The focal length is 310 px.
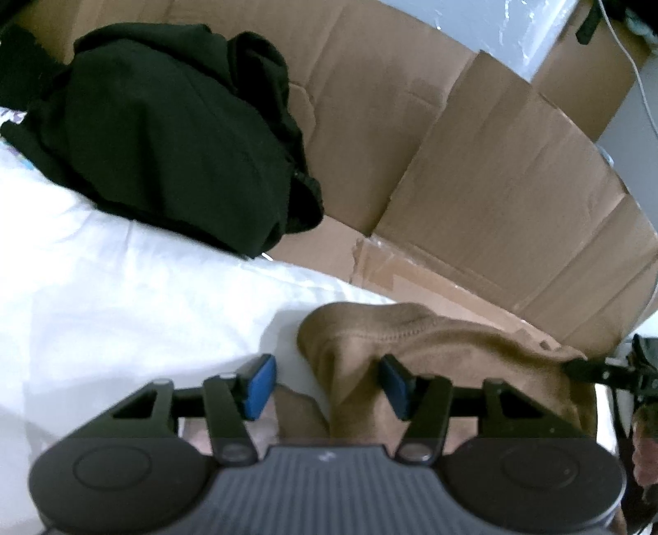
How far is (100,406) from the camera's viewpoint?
4.13 inches

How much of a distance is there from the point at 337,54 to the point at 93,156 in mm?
207

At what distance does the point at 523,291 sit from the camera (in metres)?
0.306

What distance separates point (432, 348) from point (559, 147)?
223 millimetres

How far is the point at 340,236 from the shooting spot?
0.295 meters

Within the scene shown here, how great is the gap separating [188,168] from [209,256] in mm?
57

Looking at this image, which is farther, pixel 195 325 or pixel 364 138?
pixel 364 138

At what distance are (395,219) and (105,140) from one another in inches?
10.34

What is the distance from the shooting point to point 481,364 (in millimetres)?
168

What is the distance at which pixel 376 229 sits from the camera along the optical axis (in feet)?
1.004

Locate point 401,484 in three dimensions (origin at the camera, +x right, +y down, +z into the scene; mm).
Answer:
(15, 38, 49)

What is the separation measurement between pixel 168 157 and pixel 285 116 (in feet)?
0.394

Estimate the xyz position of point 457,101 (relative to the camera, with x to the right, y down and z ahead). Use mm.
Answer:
(110, -154, 198)

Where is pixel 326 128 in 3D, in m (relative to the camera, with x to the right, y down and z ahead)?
(0.002, -0.148, 0.253)

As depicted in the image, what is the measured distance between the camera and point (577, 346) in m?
0.337

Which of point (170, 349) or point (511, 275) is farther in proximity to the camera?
point (511, 275)

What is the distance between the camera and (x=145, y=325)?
138mm

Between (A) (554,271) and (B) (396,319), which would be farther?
(A) (554,271)

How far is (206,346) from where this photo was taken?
14.7 centimetres

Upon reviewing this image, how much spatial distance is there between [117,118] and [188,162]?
0.203 feet

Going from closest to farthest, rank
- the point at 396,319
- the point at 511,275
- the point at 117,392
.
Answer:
the point at 117,392 → the point at 396,319 → the point at 511,275

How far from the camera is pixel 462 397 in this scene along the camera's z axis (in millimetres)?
85

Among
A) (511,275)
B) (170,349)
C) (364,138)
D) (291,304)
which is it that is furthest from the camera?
(511,275)
